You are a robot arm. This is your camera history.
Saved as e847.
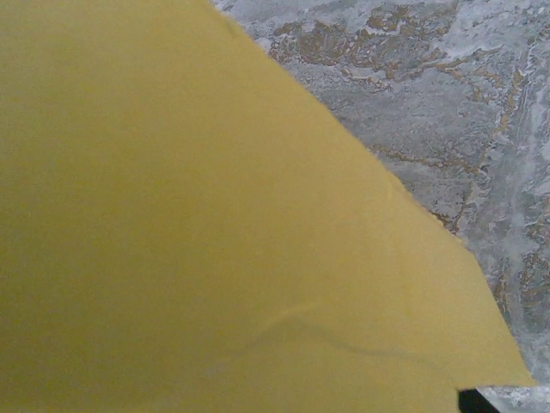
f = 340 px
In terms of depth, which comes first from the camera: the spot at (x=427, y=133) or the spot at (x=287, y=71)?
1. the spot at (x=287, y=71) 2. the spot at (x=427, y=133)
2.
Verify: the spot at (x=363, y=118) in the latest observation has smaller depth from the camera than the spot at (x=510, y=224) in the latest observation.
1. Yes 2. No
2.
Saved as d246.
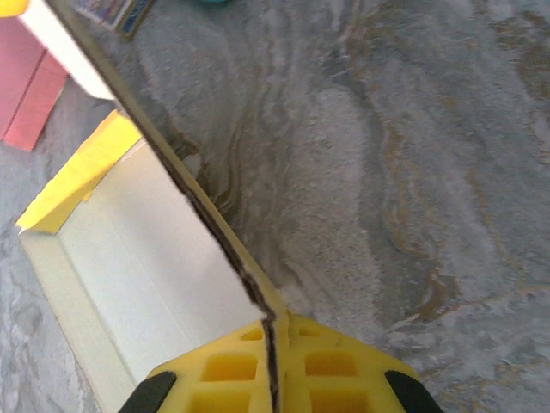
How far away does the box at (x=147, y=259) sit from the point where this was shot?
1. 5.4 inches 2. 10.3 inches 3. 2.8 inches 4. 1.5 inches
2.
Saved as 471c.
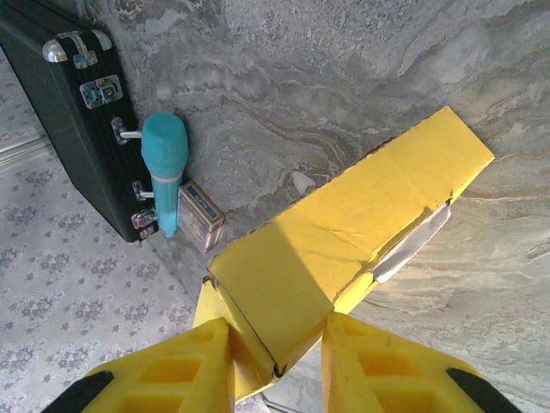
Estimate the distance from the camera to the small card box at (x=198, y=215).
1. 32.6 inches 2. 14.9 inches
2.
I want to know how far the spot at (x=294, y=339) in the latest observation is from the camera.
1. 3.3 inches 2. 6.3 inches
1.
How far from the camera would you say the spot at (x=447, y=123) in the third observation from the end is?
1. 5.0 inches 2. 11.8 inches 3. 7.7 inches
3.
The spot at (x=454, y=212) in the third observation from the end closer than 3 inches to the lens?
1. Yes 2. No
2.
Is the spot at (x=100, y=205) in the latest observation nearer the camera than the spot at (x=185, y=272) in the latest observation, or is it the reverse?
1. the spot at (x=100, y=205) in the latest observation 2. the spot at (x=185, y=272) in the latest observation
1.
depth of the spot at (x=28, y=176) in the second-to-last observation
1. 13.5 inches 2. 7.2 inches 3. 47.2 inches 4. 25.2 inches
1.
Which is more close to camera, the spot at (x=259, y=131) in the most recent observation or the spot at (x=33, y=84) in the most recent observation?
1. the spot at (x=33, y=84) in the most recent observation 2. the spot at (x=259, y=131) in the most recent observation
2.
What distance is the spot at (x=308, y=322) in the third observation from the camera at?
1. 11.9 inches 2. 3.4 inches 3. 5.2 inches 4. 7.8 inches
2.
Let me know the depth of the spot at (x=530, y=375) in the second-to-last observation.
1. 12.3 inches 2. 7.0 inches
2.
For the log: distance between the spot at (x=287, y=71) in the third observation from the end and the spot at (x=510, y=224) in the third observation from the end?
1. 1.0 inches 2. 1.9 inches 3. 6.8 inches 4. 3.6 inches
3.
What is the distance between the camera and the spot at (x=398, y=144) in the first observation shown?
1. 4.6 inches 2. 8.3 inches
2.
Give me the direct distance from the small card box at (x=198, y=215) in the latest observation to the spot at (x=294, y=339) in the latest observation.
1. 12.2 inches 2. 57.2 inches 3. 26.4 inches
1.
